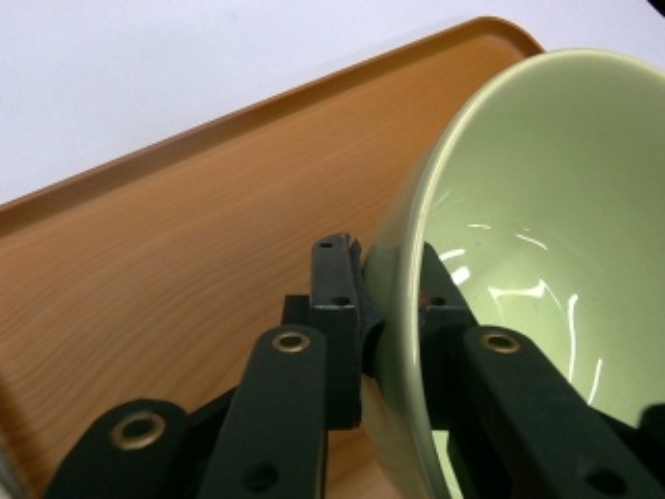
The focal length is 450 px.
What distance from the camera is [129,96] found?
22.9 centimetres

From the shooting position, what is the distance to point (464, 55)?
0.316 m

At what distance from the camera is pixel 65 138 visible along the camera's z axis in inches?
8.28

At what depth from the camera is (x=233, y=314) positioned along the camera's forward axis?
200 mm

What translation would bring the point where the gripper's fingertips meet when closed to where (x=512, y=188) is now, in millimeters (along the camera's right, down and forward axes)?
(61, -31, 59)

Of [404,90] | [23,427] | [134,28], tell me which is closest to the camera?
[23,427]

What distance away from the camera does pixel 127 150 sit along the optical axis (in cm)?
21.7

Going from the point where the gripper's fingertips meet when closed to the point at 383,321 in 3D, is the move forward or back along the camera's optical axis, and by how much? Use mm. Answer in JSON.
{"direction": "back", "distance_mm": 29}

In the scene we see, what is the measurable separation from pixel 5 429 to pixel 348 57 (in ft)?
0.854

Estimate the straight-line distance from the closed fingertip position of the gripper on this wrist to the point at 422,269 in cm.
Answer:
2.3

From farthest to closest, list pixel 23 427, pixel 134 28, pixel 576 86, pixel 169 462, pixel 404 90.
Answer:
pixel 404 90, pixel 134 28, pixel 23 427, pixel 576 86, pixel 169 462

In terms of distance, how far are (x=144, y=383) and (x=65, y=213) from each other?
0.083m

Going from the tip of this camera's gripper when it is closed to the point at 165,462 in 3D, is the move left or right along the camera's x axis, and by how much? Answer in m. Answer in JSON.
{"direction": "left", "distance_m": 0.028}

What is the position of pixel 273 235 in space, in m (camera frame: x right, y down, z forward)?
(-0.029, -0.007, 0.220)

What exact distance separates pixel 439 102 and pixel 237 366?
20.6cm

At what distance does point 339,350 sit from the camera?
8.0cm

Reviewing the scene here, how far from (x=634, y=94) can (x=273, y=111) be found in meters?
0.169

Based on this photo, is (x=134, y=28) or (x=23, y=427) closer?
(x=23, y=427)

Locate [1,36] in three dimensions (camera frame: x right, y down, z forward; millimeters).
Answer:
(-166, -106, 221)

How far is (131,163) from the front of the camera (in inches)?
8.09

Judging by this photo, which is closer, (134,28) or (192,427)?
(192,427)

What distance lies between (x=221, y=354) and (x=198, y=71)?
0.156 metres

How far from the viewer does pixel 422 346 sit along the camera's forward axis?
0.259ft

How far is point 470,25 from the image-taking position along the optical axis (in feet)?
1.046

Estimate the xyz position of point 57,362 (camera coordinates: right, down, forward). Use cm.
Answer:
(-10.7, 4.4, 17.2)

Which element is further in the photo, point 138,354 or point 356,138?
point 356,138

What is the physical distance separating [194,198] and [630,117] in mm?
176
